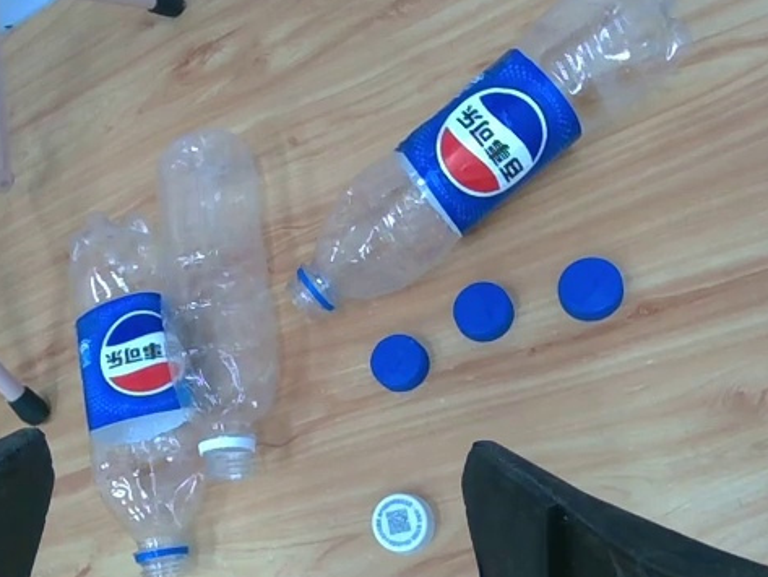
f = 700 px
Query: In the photo, is the blue-labelled bottle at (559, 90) further right or further left than the white cap at (401, 520)?
Options: left | right
Result: right
Query: Hey, can you tell me if the white cap at (401, 520) is narrower than 0.02 m?
Options: Yes | No
Result: No
Query: If someone slid the blue-labelled bottle over to the white cap at (401, 520), would it travel up or down in the frame?
Options: down | up
Result: down
